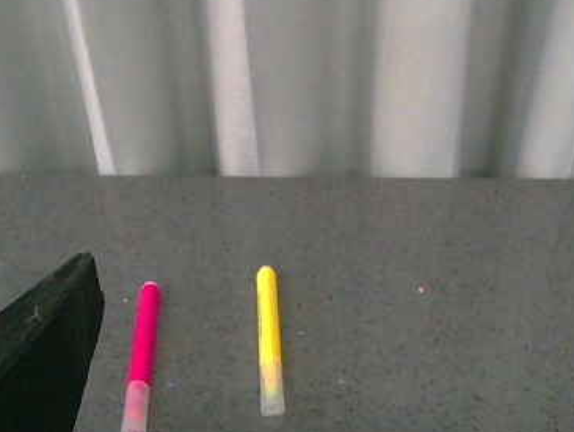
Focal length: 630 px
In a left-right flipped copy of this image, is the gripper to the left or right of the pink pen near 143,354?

left

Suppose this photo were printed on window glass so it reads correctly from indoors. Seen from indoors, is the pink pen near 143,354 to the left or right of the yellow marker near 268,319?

left

